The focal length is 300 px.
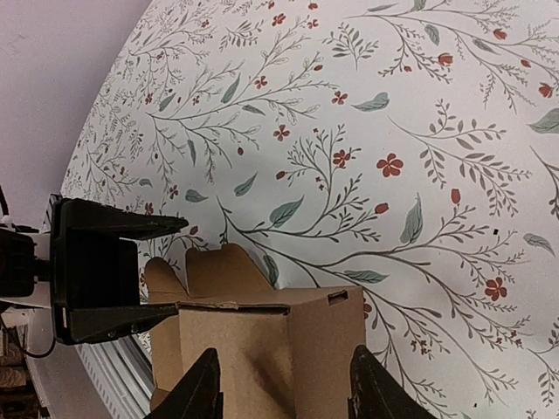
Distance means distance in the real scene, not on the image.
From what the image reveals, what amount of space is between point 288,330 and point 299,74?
0.697 feet

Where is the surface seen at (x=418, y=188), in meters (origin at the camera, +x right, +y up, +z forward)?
(0.088, 0.013, 0.176)

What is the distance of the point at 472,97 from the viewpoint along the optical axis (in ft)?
0.535

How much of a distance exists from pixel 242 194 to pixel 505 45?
0.243 m

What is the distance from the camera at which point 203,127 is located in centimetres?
29.0

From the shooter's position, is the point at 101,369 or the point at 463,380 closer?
the point at 463,380

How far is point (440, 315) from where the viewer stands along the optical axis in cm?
15.5

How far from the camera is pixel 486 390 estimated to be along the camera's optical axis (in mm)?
128

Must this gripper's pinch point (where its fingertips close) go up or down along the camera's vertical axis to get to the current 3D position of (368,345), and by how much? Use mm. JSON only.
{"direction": "down", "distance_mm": 37}

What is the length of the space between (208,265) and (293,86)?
0.555 feet

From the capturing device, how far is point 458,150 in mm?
165

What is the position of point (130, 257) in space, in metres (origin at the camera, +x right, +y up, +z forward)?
(-0.114, -0.038, 0.205)

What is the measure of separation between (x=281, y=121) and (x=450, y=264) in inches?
6.60

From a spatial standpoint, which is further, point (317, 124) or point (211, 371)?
point (317, 124)

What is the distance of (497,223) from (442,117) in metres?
0.078

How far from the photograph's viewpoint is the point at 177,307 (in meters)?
0.126

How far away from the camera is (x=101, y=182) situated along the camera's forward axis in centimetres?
39.6

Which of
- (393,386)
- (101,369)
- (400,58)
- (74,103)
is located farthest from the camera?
(74,103)

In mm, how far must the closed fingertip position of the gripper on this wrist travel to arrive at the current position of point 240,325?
23

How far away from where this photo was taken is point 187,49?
341 mm

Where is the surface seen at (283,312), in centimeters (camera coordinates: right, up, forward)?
(0.1, -3.7, 10.0)

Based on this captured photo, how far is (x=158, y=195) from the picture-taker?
0.308 meters

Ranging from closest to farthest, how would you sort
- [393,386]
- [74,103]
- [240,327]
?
[393,386], [240,327], [74,103]

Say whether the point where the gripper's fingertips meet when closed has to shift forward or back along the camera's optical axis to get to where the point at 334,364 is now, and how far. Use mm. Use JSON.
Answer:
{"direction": "forward", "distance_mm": 31}

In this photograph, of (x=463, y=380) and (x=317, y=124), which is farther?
(x=317, y=124)

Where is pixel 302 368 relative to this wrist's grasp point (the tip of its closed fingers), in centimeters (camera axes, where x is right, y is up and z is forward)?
(0.7, -0.7, 0.7)

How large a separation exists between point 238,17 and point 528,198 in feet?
1.120
